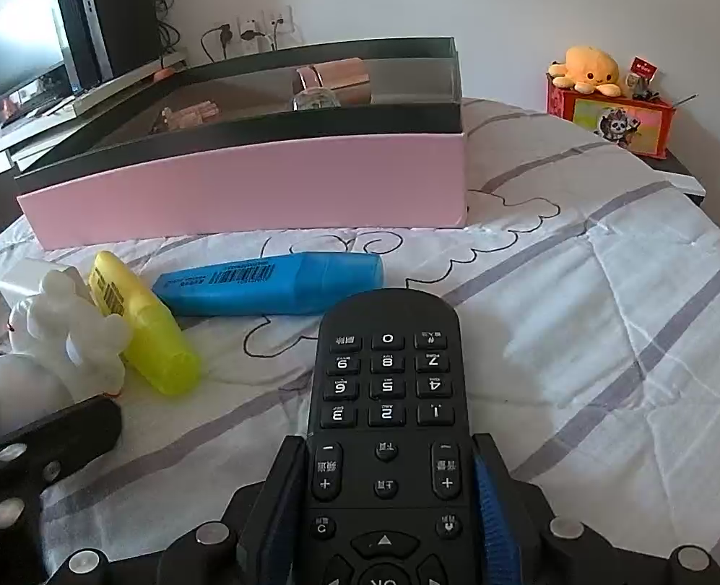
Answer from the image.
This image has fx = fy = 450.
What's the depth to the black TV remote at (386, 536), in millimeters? 87
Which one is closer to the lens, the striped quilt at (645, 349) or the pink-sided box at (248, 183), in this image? striped quilt
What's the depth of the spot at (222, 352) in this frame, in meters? 0.153
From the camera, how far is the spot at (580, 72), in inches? 35.4
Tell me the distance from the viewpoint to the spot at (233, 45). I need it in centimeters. 116.9
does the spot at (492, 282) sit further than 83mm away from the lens Yep.
